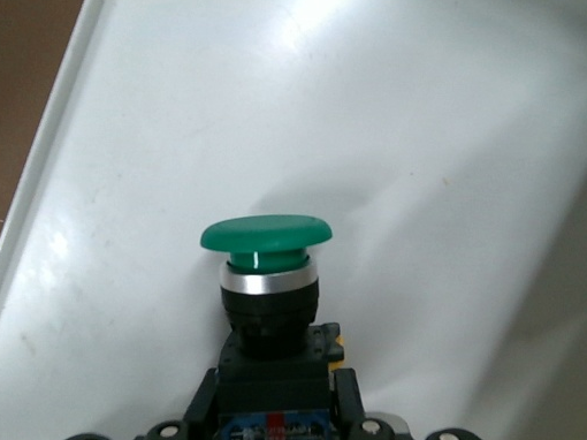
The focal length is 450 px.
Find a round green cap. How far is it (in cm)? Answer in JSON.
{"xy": [262, 243], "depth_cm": 12.4}
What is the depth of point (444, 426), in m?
0.178
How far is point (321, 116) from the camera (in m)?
0.158
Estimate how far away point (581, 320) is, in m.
0.174
